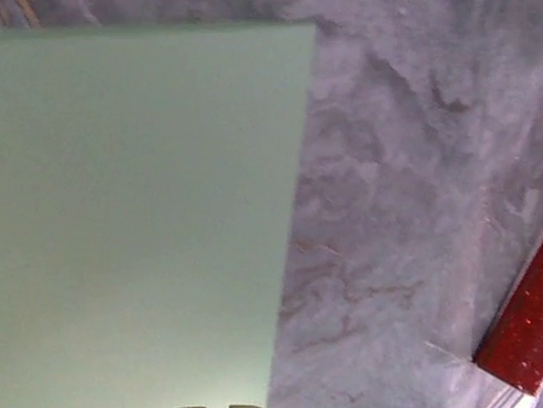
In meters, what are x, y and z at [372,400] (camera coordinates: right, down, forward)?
(0.045, 0.089, 0.256)

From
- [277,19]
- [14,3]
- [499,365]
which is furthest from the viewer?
[499,365]

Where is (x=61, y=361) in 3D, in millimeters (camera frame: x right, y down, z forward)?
(-41, 31, 104)

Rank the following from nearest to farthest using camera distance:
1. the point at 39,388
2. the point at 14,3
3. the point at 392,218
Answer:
1. the point at 14,3
2. the point at 39,388
3. the point at 392,218

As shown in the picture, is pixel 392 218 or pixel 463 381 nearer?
pixel 392 218

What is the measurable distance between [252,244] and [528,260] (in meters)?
0.302

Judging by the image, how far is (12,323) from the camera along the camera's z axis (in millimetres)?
92

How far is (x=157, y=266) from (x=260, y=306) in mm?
45

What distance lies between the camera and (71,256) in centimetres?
9.7

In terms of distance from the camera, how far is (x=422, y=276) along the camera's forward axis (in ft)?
0.808

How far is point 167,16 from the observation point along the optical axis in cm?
10.0

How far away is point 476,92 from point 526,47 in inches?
1.69

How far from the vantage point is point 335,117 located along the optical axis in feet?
0.504

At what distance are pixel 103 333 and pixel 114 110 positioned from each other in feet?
0.150

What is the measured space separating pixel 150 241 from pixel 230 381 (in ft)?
0.204

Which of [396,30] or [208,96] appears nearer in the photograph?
[208,96]

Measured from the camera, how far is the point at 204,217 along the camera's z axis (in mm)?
120

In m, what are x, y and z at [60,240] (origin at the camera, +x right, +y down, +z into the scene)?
(-0.037, 0.006, 0.093)

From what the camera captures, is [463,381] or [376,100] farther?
[463,381]

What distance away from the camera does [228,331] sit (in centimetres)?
14.4

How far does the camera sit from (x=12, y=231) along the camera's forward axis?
0.086 metres

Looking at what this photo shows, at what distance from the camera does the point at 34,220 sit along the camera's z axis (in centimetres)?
8.8

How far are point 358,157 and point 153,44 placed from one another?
3.47 inches
